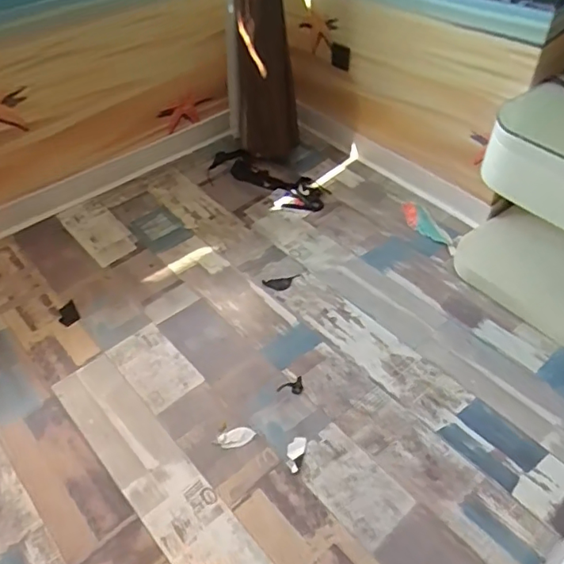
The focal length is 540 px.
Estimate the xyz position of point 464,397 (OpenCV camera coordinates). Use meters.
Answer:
(0.460, 0.291, 1.349)

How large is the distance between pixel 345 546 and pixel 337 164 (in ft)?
4.32

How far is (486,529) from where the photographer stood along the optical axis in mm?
1140

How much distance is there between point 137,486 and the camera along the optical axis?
122.0 cm

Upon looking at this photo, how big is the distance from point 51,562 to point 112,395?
39.1cm

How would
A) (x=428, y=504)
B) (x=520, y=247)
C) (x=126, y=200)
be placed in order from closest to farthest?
1. (x=428, y=504)
2. (x=520, y=247)
3. (x=126, y=200)

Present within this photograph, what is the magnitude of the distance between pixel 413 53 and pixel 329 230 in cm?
60.5

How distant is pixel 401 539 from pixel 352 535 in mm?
103

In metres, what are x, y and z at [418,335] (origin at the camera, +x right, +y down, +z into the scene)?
(0.382, 0.149, 1.494)

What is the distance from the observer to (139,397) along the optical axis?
4.504 ft

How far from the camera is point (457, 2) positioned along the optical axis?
1.46 m

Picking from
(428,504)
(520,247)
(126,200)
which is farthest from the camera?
(126,200)

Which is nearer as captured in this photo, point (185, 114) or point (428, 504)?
point (428, 504)

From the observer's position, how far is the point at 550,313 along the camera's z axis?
4.717ft

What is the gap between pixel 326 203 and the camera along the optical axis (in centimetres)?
188.2

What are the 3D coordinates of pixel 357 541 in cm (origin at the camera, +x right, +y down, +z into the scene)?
(16.2, 55.4, 114.2)

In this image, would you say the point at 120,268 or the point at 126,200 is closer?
the point at 120,268

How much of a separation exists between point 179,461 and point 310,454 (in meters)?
0.31

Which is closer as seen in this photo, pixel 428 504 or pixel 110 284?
pixel 428 504

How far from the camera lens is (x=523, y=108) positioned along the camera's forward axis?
53.62 inches

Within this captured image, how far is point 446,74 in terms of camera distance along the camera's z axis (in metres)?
1.61

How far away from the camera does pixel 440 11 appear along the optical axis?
1512mm

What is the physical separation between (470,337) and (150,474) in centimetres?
89.9
